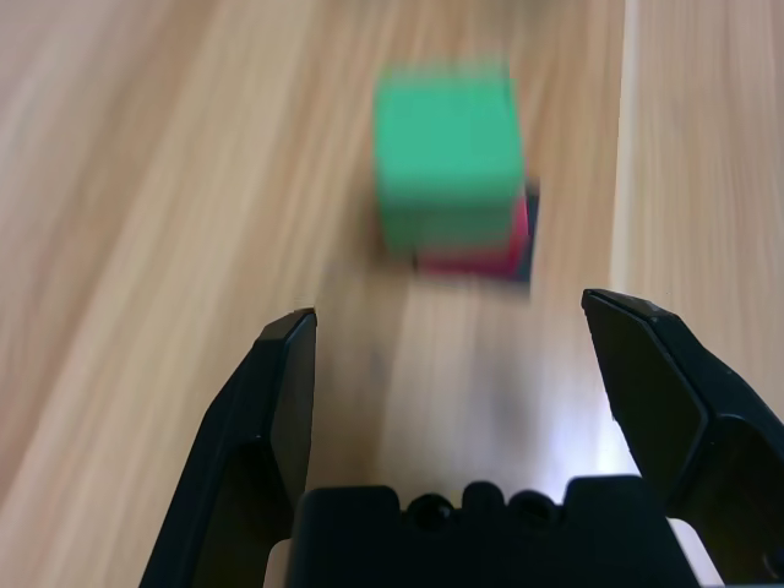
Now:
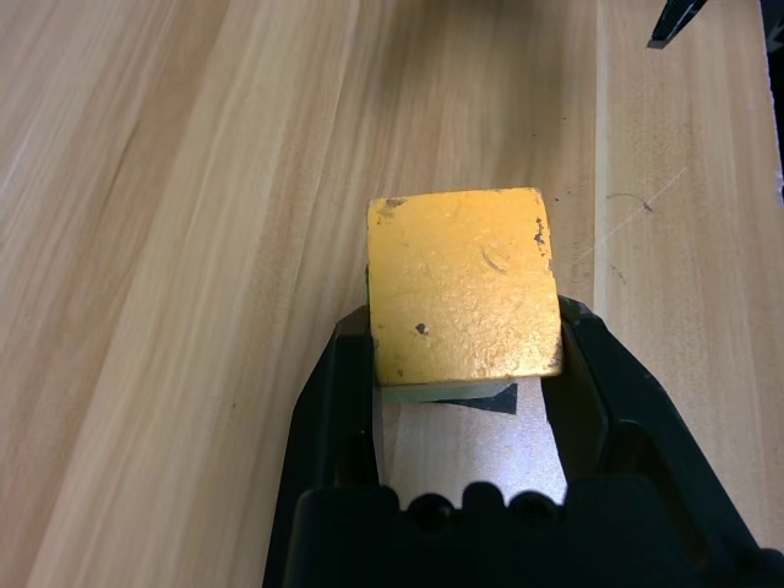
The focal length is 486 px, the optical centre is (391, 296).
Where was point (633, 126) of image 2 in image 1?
[667, 29]
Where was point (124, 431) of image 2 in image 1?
[136, 305]
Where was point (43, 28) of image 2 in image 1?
out of view
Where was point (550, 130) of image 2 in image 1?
[578, 33]
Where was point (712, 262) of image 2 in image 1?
[747, 160]
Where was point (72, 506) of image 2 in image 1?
[82, 371]
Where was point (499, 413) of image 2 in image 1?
[515, 298]
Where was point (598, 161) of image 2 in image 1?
[627, 62]
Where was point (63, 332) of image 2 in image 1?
[82, 213]
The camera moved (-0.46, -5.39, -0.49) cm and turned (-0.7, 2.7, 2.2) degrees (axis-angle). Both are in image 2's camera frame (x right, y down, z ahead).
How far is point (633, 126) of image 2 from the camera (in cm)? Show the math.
Match in image 1: (667, 29)
Lens distortion: small
Without the rotation = (667, 29) rotated by (0.7, -2.7, -2.2) degrees = (629, 18)
Disparity in y = 18 − 126 = -108 px
Pixels from centre = 18 − 296 = -278 px
Depth = (focal length × move down − pixels from centre × move ahead) / disparity = (486 × (-5.39) − (-278) × (-0.49)) / (-108) = (-2619.54 − 136.22) / (-108) = -2755.76 / (-108) = 25.5 cm
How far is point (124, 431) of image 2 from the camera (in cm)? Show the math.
Match in image 1: (136, 305)
Lens distortion: small
Without the rotation = (136, 305) rotated by (0.7, -2.7, -2.2) degrees = (107, 310)
Disparity in y = 310 − 431 = -121 px
Pixels from centre = 310 − 296 = 14 px
Depth = (focal length × move down − pixels from centre × move ahead) / disparity = (486 × (-5.39) − 14 × (-0.49)) / (-121) = (-2619.54 − (-6.86)) / (-121) = -2612.68 / (-121) = 21.6 cm
